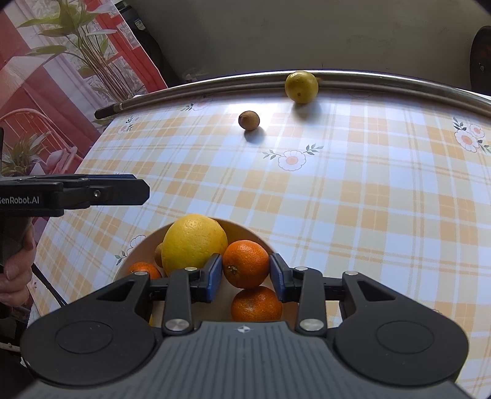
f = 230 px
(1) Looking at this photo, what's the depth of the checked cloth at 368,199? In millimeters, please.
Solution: 193 millimeters
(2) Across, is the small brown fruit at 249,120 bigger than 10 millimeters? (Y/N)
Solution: Y
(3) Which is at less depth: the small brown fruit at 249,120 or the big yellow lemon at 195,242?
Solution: the big yellow lemon
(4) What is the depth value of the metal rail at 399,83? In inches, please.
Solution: 9.1 inches
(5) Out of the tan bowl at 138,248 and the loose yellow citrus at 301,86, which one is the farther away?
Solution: the loose yellow citrus
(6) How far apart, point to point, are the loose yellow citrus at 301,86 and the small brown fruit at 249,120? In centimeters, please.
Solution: 8.4 centimeters
